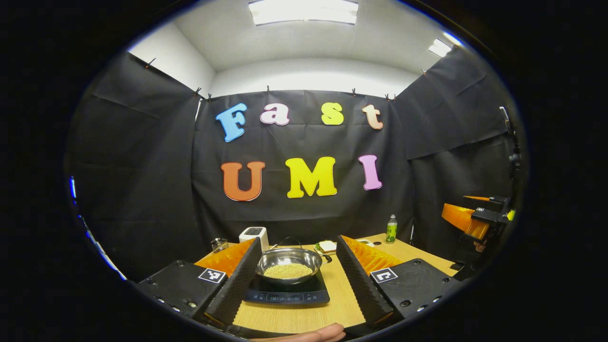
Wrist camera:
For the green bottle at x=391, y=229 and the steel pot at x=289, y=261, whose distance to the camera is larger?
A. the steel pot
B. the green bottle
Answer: B.
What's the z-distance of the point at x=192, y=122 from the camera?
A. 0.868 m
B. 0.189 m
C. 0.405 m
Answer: A.
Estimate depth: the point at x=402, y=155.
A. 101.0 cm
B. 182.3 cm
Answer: A.
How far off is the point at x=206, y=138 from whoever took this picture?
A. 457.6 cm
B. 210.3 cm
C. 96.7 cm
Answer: C.
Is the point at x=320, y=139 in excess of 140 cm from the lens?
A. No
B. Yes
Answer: A.
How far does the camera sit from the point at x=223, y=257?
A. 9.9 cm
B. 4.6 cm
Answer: A.
